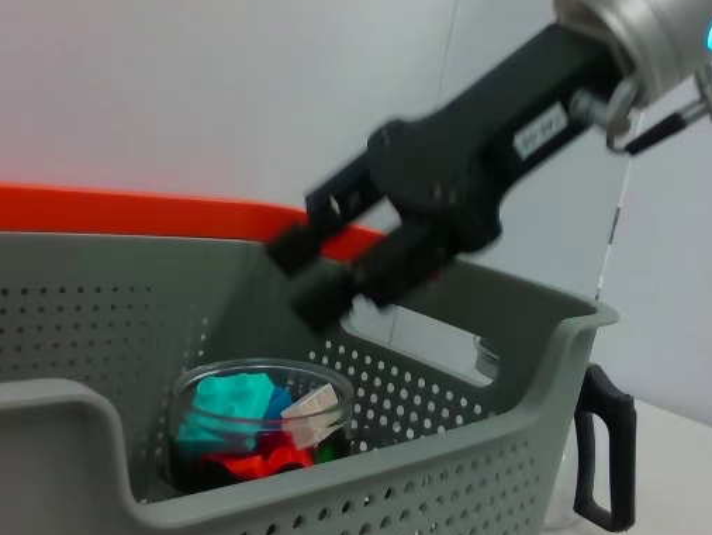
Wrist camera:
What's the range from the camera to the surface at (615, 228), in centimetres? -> 96.8cm
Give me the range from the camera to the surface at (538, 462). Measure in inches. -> 14.5in
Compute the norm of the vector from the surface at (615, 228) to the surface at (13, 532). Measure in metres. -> 0.870m
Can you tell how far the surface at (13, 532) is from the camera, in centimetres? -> 18.6cm
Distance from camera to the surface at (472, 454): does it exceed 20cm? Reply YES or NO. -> YES
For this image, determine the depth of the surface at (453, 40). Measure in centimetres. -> 66.7cm
